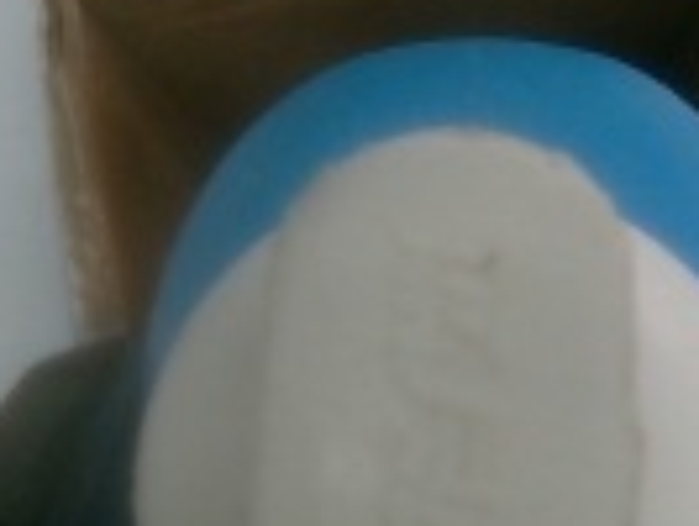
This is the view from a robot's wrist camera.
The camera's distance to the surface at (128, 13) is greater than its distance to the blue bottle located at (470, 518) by 8.4 centimetres.
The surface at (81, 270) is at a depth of 14.3 centimetres.
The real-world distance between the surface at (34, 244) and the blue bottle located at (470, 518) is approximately 26.9 centimetres.
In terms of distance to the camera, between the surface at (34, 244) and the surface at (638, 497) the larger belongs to the surface at (34, 244).
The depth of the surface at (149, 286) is 15.7 centimetres.
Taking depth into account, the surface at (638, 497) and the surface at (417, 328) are 1.8 centimetres apart.
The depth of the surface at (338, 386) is 7.3 centimetres.
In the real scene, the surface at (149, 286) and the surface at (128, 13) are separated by 3.6 centimetres, point to point.
